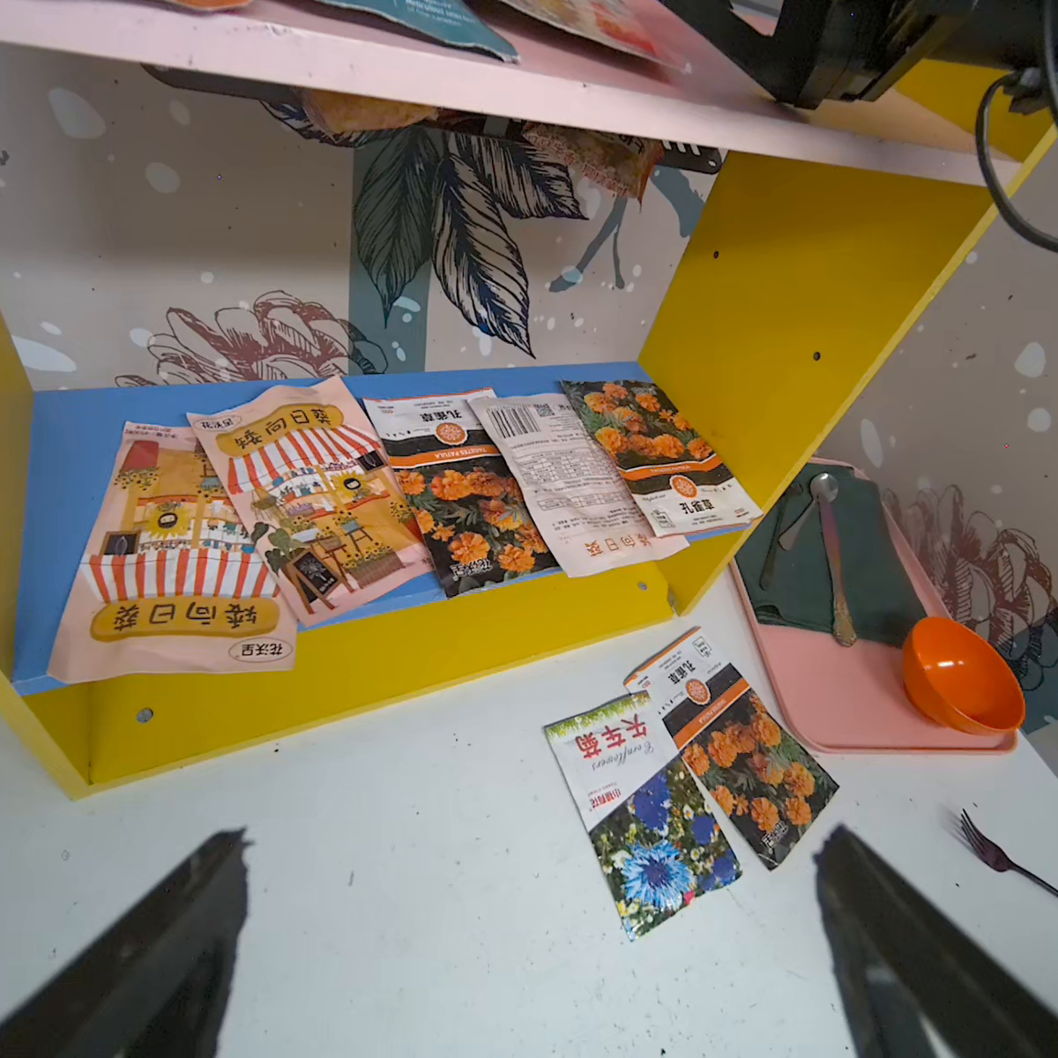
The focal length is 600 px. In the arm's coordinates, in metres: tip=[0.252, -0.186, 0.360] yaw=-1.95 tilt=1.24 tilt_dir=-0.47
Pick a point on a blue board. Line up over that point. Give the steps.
Blue board: pixel (81, 420)
Going straight down, the gripper lands at: (371, 1044)
Gap right in the image ~ -0.242 m
Gap up in the image ~ 0.275 m
Image right, in the arm's axes = (cos(yaw), sin(yaw)) = (cos(-1.95), sin(-1.95)) = (-0.370, -0.929)
Image up, in the arm's axes = (-sin(yaw), cos(yaw)) = (0.929, -0.370)
Move = gap right * image right + gap up * image up = -0.242 * (-0.370, -0.929) + 0.275 * (0.929, -0.370) = (0.345, 0.123) m
Goal = tip + move = (0.252, -0.186) + (0.345, 0.123) = (0.597, -0.063) m
Distance to move = sqrt(0.345**2 + 0.123**2) = 0.366 m
Lined up before moving (within 0.02 m)? 0.366 >= 0.02, so no
